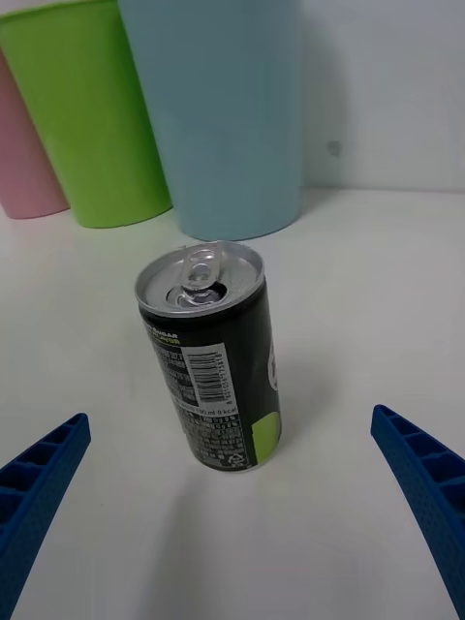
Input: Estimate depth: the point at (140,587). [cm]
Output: Roughly 15.7 cm.
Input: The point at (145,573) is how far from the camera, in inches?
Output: Roughly 6.3 in.
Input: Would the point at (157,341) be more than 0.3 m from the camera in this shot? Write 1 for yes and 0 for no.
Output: 0
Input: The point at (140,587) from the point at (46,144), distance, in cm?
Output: Roughly 45.4 cm.
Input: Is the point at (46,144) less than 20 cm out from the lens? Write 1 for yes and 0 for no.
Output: 0
